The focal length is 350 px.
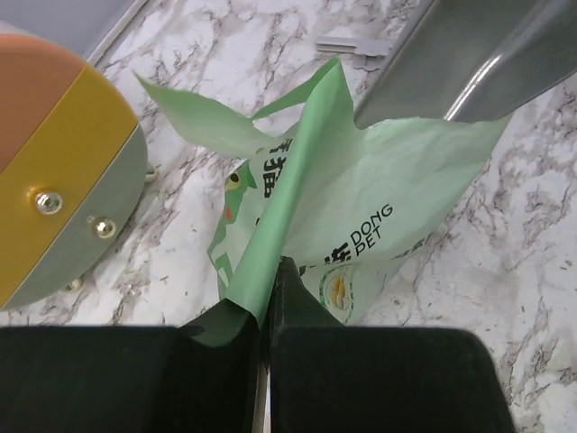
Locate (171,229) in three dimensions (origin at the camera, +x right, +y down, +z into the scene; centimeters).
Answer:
(-14.3, 1.0, 42.1)

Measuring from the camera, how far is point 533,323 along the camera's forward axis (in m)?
0.352

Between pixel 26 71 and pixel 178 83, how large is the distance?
0.828 feet

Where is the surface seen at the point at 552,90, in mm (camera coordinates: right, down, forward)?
(312, -156, 419)

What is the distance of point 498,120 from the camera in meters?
0.189

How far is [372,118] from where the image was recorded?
0.648 feet

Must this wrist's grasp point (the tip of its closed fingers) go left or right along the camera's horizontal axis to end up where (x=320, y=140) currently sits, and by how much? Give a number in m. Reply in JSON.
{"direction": "right", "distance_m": 0.019}

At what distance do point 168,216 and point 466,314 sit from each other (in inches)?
13.78

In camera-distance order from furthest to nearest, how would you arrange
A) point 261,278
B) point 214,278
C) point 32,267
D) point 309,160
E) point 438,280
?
point 214,278 > point 438,280 > point 32,267 > point 309,160 > point 261,278

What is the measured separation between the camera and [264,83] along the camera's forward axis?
46.5cm

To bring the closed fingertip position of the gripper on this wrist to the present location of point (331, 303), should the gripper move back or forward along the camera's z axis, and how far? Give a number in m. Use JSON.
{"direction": "forward", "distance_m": 0.047}

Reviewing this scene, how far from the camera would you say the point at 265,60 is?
0.474 metres

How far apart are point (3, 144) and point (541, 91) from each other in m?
0.340

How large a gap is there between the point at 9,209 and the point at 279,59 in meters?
0.353

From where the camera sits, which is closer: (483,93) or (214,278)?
(483,93)

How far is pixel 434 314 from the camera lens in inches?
14.33

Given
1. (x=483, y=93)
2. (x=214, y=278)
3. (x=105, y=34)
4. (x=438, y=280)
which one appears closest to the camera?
(x=483, y=93)

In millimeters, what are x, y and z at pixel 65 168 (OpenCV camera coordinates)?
(-195, -46, 302)

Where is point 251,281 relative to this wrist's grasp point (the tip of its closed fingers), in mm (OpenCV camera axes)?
(-5, -1, -46)

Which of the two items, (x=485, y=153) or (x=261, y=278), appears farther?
(x=485, y=153)

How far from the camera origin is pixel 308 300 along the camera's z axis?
0.095m

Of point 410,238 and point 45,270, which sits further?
point 45,270

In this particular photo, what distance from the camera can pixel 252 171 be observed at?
0.204 metres

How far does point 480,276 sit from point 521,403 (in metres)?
0.123

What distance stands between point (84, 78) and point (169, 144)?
0.568ft

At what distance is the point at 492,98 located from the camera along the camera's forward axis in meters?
0.184

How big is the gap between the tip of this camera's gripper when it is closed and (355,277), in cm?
8.3
